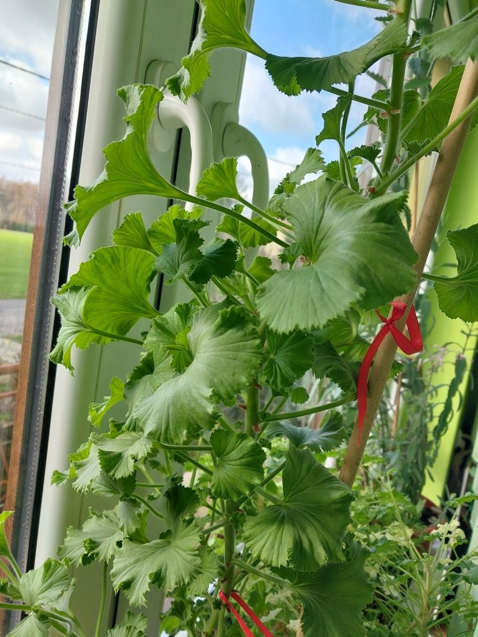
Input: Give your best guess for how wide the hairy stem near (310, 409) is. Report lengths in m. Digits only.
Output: 0.004
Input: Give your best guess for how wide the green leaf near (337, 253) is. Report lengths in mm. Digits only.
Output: 101
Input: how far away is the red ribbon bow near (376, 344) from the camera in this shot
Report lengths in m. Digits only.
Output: 0.528
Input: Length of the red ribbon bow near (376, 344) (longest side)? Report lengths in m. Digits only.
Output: 0.103
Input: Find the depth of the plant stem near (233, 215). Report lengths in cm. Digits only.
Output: 50.2
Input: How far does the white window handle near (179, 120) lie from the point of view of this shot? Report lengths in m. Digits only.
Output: 0.674
